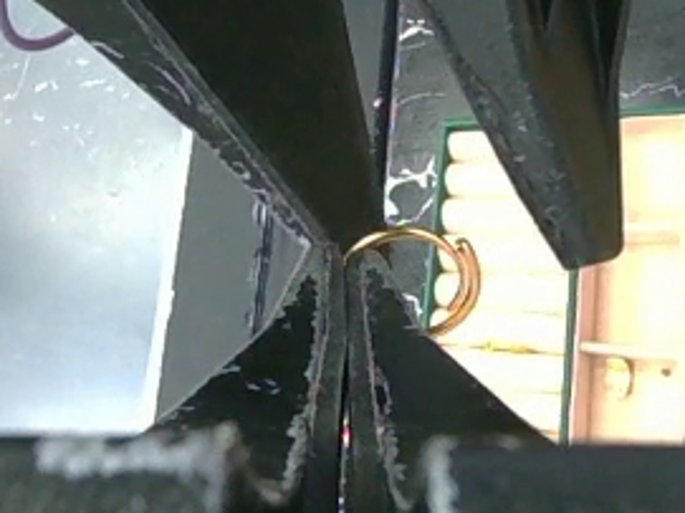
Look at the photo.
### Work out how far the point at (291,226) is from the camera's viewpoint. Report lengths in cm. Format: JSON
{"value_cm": 16.4}

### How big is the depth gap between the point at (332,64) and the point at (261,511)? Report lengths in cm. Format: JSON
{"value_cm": 13.0}

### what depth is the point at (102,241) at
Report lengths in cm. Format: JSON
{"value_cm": 58.1}

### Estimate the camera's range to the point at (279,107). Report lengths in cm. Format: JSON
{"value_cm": 15.8}

